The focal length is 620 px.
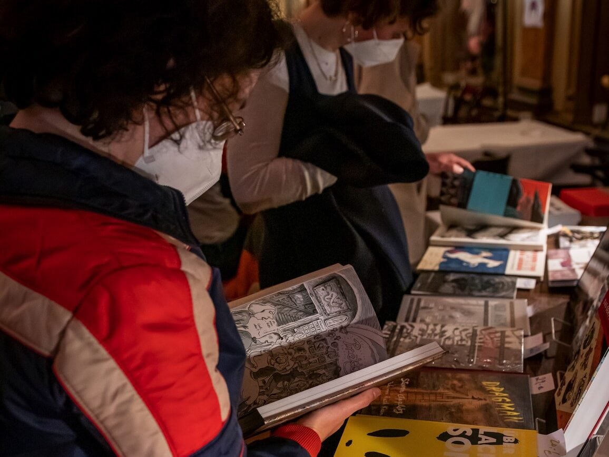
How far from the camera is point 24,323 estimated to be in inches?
22.4

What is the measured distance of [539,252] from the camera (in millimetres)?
1734

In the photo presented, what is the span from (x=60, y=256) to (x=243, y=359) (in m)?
0.24

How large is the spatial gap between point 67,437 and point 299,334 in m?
0.42

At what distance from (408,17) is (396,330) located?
793 millimetres

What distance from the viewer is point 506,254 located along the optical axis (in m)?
1.75

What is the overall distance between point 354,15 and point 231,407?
3.46 feet

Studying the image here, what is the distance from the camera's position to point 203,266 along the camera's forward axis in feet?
2.15

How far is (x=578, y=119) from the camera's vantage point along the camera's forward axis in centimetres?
555

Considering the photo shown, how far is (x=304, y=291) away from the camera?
101cm

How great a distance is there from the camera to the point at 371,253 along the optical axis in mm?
1461

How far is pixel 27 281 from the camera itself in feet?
1.89

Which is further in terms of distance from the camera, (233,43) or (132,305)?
(233,43)

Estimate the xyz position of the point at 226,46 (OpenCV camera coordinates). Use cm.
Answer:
(-9, -20, 69)

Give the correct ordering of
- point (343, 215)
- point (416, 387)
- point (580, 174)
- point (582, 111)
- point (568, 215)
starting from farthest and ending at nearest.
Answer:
point (582, 111) → point (580, 174) → point (568, 215) → point (343, 215) → point (416, 387)

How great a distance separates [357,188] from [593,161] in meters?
2.91

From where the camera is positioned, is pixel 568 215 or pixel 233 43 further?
pixel 568 215

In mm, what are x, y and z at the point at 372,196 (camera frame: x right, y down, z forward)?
(163, -77, 1485)

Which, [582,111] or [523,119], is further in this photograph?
[582,111]

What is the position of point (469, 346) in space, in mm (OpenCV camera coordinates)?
(321, 229, 1199)

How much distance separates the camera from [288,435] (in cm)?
83

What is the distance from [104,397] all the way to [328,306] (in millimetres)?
486

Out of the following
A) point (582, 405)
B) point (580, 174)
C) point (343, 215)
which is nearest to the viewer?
point (582, 405)
